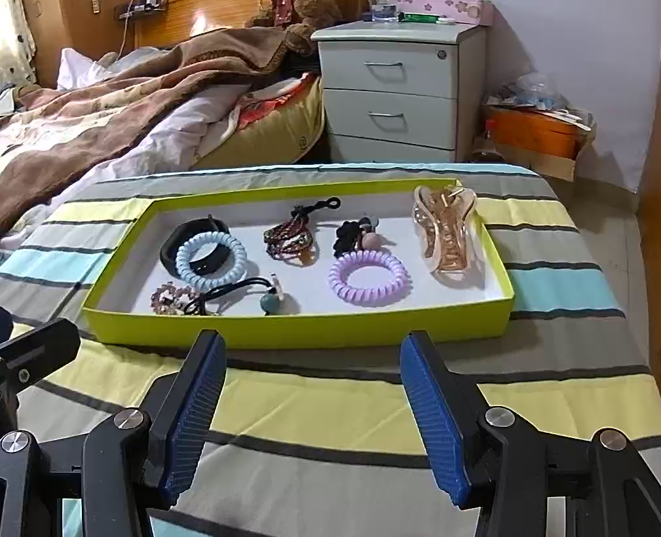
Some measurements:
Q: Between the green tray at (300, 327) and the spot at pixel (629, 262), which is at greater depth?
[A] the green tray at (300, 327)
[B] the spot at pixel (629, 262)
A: B
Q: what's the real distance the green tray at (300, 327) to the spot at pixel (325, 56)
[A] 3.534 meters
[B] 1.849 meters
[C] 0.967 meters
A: C
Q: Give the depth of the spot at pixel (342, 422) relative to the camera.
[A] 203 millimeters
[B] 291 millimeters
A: A
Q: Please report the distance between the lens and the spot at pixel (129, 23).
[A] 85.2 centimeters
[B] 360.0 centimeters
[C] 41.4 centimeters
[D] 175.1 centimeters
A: D
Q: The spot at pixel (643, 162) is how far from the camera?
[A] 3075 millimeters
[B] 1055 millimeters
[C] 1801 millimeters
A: B
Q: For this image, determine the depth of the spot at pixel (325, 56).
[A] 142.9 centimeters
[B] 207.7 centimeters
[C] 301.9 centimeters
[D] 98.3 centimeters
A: D
